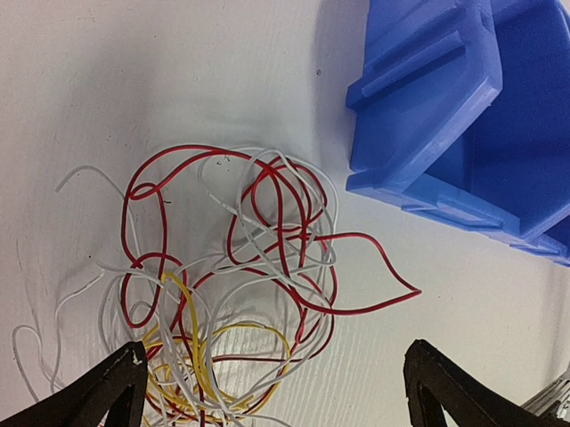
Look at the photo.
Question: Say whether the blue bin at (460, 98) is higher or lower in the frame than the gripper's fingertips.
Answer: Higher

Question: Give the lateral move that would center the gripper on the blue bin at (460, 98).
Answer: Right 6.8 centimetres

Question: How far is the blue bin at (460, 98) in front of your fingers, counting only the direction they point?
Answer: 4.0 centimetres

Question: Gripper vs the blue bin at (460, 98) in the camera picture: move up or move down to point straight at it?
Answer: Up

